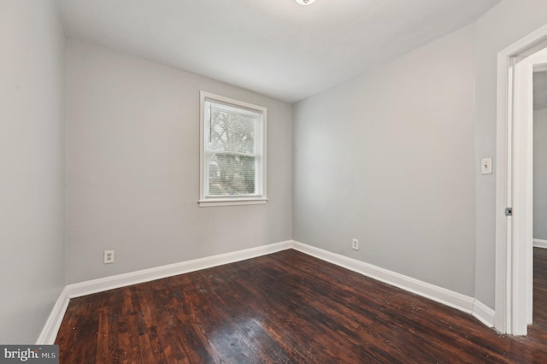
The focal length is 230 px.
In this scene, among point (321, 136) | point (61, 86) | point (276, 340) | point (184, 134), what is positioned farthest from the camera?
point (321, 136)

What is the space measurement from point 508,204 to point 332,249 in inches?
78.5

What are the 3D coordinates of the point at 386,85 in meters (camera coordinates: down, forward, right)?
(-1.12, 2.61, 1.31)

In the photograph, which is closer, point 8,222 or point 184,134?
point 8,222

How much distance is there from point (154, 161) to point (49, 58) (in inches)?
48.0

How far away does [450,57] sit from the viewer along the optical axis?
2.11m

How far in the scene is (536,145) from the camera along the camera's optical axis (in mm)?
4105

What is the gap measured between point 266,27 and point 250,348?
259 centimetres

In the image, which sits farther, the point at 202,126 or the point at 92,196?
the point at 202,126

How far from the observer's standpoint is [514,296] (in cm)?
163

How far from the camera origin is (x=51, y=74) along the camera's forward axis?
1692 mm

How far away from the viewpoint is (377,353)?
1478mm

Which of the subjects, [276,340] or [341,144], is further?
[341,144]

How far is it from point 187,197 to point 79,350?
1672 mm

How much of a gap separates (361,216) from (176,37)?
285 centimetres

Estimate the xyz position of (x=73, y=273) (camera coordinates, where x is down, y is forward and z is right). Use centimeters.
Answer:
(89, 220, -196)

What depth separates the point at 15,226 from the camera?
3.55ft

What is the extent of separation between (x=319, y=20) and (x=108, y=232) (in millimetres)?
2914

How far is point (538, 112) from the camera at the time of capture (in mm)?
4070

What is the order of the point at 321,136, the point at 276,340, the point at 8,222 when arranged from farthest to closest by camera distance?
the point at 321,136 > the point at 276,340 > the point at 8,222

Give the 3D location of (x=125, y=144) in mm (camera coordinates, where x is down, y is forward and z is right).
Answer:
(-407, 2465, -1622)

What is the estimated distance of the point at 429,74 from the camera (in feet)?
7.40

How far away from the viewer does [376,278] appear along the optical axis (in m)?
2.65
